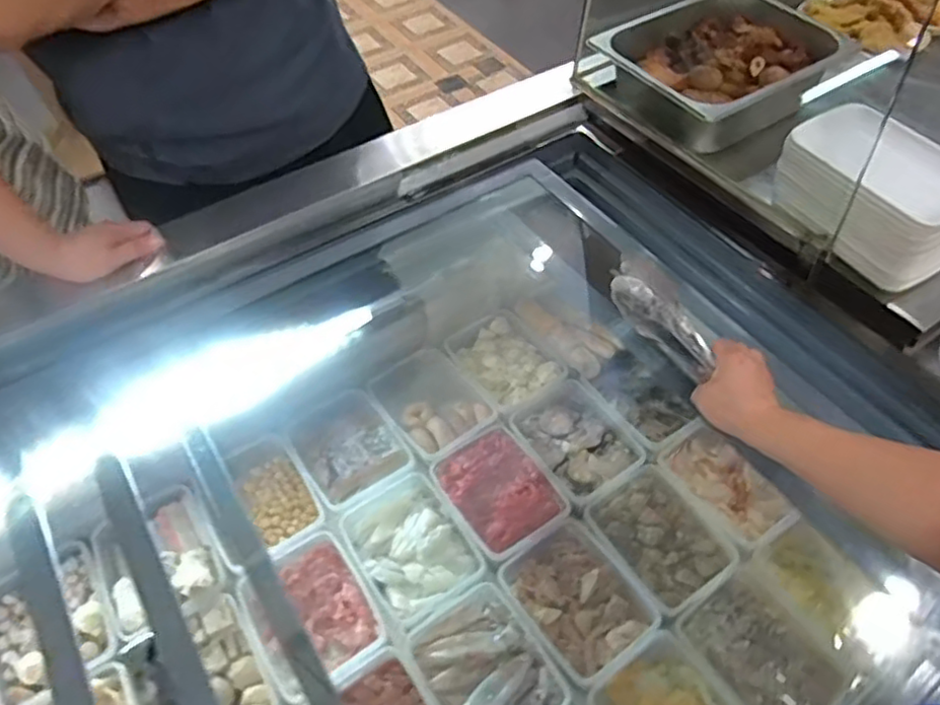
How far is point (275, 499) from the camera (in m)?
0.870
